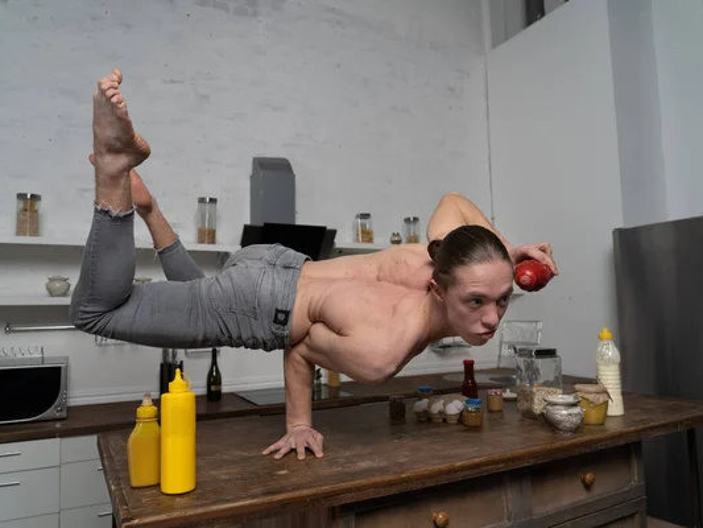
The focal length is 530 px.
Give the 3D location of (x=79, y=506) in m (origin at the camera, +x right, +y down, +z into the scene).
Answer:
(-1.21, 1.08, 2.35)

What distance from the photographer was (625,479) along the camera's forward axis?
1943mm

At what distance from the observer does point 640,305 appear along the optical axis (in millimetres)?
3174

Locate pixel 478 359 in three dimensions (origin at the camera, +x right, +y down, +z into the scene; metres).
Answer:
(1.03, 0.78, 4.39)

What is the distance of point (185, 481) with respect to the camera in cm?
122

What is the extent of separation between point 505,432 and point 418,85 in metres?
3.26

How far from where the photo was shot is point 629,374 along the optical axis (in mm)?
3226

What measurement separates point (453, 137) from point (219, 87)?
1967 mm

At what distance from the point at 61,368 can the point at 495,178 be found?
3.55 metres

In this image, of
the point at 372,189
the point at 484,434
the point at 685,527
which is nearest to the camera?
the point at 484,434

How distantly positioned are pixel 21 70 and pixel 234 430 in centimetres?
249

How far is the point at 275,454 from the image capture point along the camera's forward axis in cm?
153

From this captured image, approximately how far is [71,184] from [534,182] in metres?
3.27

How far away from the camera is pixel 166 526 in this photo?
1060 mm

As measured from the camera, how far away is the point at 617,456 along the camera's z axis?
193 cm

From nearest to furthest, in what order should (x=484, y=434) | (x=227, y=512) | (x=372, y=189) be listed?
1. (x=227, y=512)
2. (x=484, y=434)
3. (x=372, y=189)

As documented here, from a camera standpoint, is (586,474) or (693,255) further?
(693,255)

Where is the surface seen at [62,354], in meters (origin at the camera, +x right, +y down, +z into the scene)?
(-1.61, 0.50, 2.94)

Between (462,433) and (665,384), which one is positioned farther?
(665,384)

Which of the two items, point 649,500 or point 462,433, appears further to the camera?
point 649,500

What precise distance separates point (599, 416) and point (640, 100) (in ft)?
9.04

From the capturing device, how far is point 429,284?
165cm

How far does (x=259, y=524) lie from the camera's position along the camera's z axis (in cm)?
177
